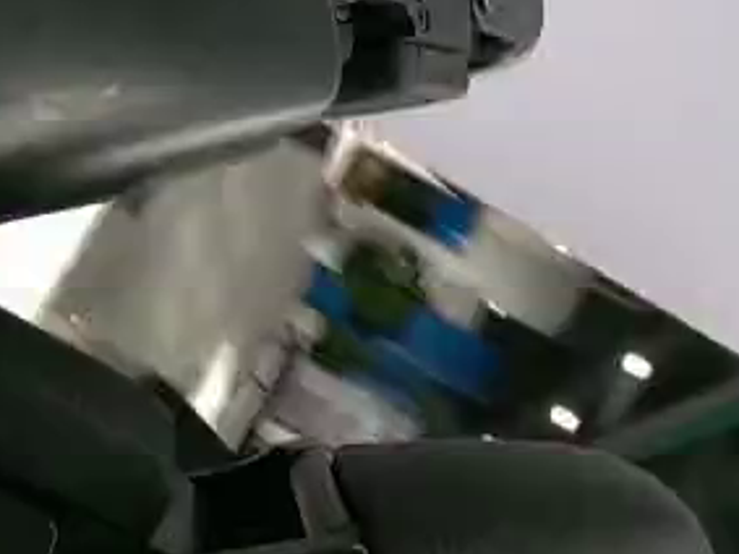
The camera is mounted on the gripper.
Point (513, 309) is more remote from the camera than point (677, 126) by 3.73 m.
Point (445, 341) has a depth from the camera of 4.43 m.
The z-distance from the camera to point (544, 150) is 0.79 m.
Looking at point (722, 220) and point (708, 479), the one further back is point (708, 479).
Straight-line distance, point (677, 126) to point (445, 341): 3.76 m.
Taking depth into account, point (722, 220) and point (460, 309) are 3.69 m apart.
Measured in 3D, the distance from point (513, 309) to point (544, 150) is 3.67 m.
